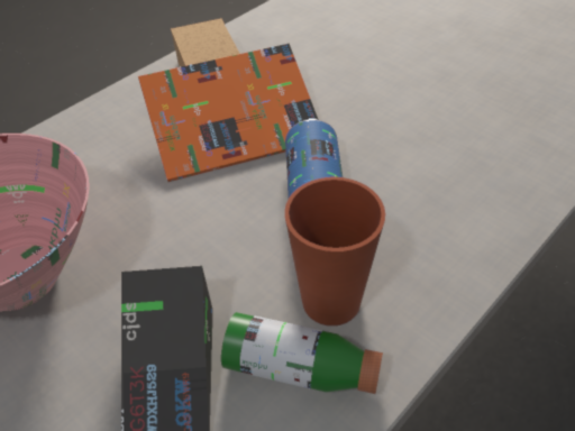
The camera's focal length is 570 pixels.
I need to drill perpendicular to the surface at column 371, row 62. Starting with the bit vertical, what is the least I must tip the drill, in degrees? 0
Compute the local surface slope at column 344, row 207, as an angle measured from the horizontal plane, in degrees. 84
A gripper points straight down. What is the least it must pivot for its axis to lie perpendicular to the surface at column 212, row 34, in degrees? 0
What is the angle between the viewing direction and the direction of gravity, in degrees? 42
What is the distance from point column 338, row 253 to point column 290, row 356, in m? 0.086
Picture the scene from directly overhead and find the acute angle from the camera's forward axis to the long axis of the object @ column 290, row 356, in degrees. 73
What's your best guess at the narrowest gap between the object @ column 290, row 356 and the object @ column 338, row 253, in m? 0.018
